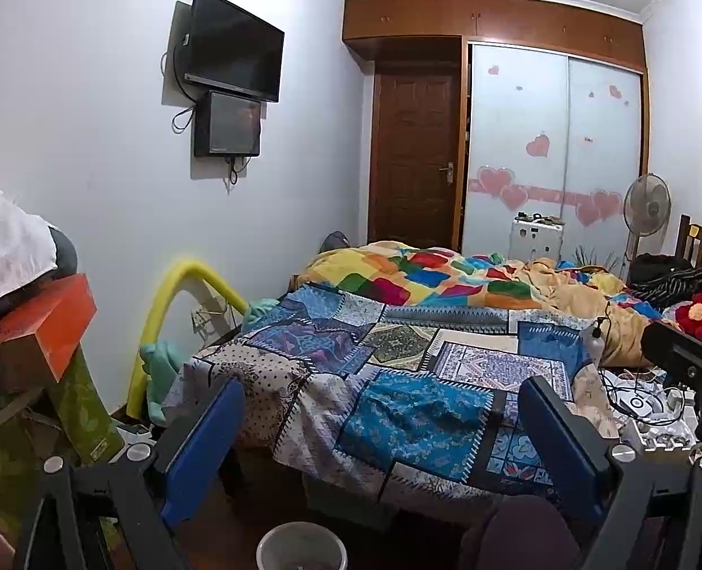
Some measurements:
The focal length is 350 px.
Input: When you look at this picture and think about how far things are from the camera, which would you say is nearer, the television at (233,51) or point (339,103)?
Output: The television at (233,51).
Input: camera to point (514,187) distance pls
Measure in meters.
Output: 2.332 meters.
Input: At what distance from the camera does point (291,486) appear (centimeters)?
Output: 92.7 centimeters.
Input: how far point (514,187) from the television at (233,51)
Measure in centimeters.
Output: 209.3 centimeters.
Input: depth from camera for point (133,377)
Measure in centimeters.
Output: 109.8 centimeters.
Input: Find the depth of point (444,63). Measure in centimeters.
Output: 269.7 centimeters.
